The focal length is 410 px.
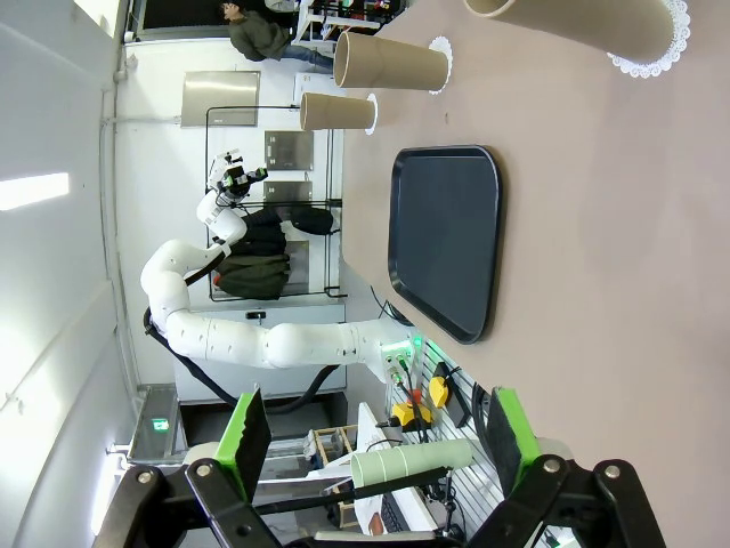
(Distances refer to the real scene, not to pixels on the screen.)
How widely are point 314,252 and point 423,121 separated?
12.932ft

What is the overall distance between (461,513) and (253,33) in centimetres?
359.7

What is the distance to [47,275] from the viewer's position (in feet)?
7.46

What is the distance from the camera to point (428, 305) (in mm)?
675

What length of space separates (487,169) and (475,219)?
0.229 feet

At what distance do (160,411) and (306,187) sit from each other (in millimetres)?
3038

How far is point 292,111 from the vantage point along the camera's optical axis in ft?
13.28

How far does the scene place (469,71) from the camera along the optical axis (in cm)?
49.9

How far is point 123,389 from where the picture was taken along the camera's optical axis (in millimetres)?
3780

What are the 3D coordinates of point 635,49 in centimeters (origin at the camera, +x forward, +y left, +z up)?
(22.2, -19.9, 17.8)

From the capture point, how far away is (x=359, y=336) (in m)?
1.05

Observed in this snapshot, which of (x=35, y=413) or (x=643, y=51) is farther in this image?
(x=35, y=413)

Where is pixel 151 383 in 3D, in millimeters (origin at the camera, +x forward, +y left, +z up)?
(4365, 2564, -1100)

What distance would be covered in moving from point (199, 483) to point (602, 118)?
0.39m

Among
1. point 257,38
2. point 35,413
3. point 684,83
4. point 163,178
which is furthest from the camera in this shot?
point 163,178

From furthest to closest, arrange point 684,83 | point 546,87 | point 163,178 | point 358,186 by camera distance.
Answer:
point 163,178, point 358,186, point 546,87, point 684,83

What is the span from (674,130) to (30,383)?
2833 mm

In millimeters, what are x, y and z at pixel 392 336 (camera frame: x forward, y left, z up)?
(1060, -66, -119)

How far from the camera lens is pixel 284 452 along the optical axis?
3.68 metres

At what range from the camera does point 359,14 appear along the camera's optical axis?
2615mm

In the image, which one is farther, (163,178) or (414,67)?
(163,178)

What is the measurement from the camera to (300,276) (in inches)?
179.35

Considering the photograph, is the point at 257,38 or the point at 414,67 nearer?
the point at 414,67
